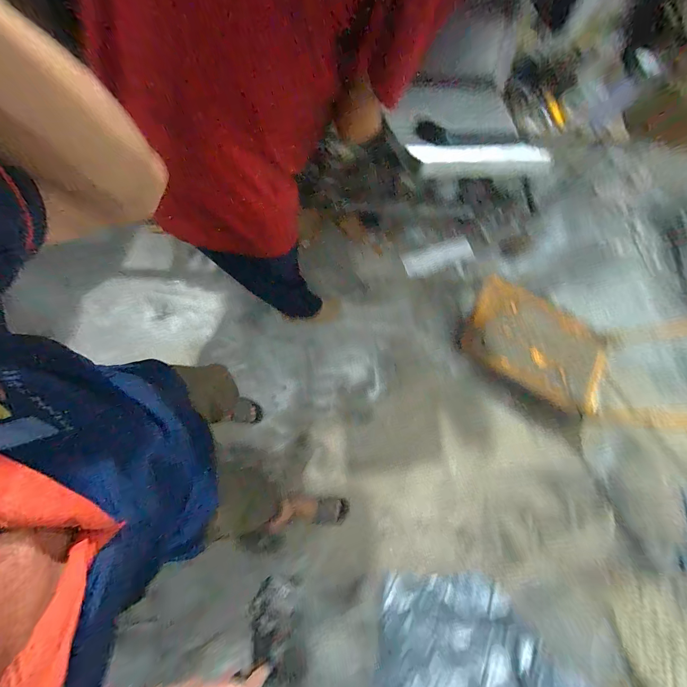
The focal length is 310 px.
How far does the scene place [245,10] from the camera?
13.97 inches

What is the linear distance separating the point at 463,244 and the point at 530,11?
86.5 centimetres

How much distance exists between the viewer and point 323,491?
1.347 metres

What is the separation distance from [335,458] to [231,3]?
1369mm

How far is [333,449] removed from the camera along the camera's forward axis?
1380mm

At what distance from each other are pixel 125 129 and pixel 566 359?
5.514 ft

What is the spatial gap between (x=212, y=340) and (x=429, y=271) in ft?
3.871

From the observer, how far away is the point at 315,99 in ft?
1.741

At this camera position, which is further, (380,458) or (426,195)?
(426,195)

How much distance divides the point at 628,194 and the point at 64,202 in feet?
8.636

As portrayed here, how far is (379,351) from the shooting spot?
1.613 metres

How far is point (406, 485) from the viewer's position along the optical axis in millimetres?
1323

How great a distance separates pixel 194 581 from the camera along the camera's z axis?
1.231 m

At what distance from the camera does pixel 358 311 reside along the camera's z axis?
1661 mm

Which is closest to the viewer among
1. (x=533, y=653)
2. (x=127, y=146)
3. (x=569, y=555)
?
(x=127, y=146)

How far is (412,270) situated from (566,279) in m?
1.239

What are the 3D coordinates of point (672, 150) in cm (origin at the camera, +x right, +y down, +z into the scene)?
(180.0, -105.6, 167.3)

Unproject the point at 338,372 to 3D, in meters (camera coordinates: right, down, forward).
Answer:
(-0.021, 0.137, 1.453)

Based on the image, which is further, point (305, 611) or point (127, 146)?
point (305, 611)

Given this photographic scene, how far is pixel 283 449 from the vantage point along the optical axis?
54.71 inches

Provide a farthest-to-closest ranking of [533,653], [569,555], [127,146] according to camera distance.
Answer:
[569,555]
[533,653]
[127,146]

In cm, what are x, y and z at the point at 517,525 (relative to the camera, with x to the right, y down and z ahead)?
(81.9, 85.7, 144.0)

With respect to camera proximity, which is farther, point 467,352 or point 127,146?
point 467,352
